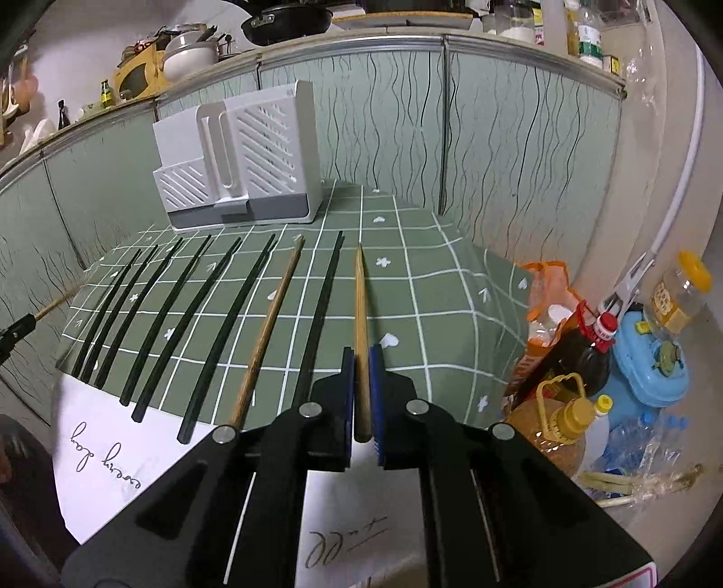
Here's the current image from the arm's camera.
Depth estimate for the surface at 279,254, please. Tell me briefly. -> Depth: 295 mm.
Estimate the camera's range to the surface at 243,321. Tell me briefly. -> 221 mm.
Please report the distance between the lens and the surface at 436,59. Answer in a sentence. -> I'd say 413 mm.
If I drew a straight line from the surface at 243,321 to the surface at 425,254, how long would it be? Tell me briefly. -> Approximately 188 mm.
